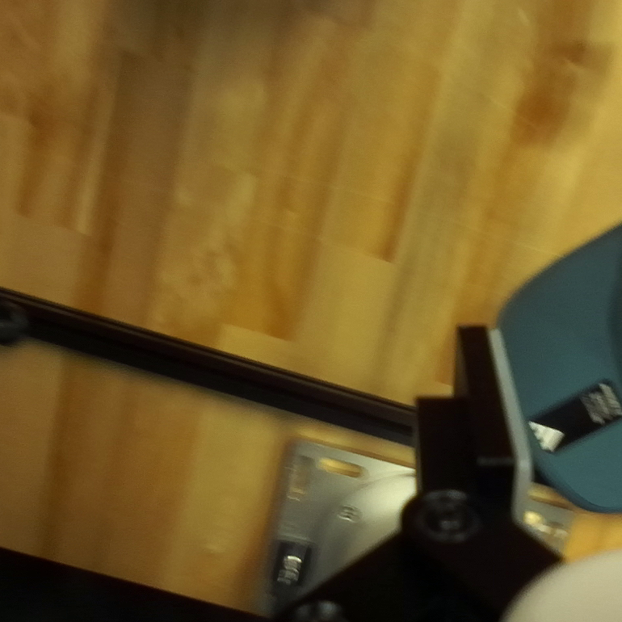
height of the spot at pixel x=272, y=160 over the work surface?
0.000 meters
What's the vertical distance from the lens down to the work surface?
0.523 meters
